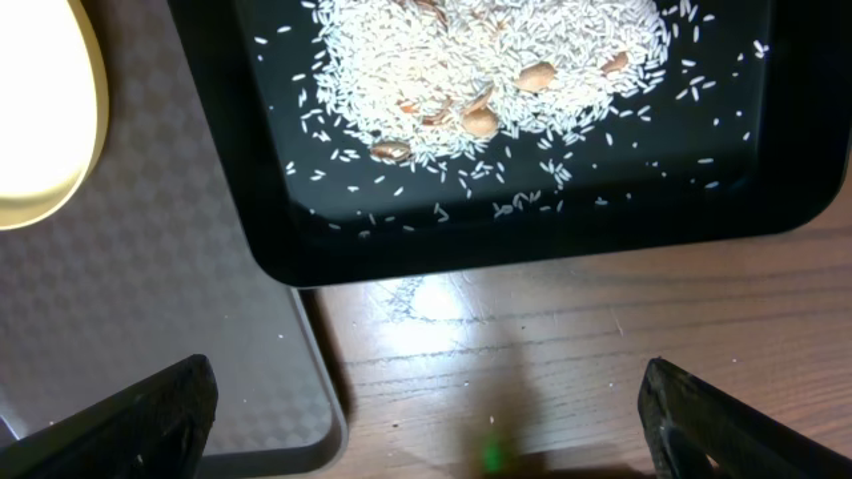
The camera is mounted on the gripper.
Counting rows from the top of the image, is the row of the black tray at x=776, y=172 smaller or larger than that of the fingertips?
The row number is smaller for the black tray at x=776, y=172.
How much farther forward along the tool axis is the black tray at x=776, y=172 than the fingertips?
About 5.2 in.
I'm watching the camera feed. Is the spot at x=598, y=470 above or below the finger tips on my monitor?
The spot at x=598, y=470 appears below the finger tips in the picture.
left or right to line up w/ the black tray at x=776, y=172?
For the black tray at x=776, y=172, it's right.
